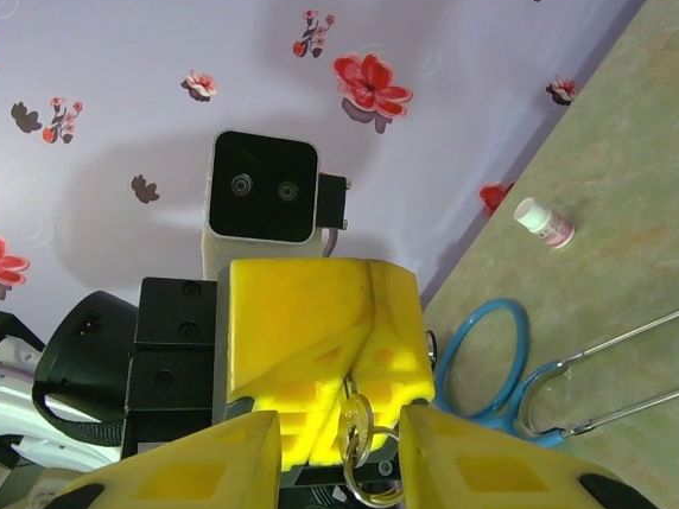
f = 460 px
The distance between the lens and pixel <81, 126> is 61.2 centimetres.
In this image, pixel <221, 6> is behind the ringed key at <360, 427> by roughly 49.9 centimetres.
The depth of pixel <653, 90> is 45.1 centimetres.
Looking at pixel <182, 1> and pixel <379, 296>, the one further back is pixel <182, 1>.
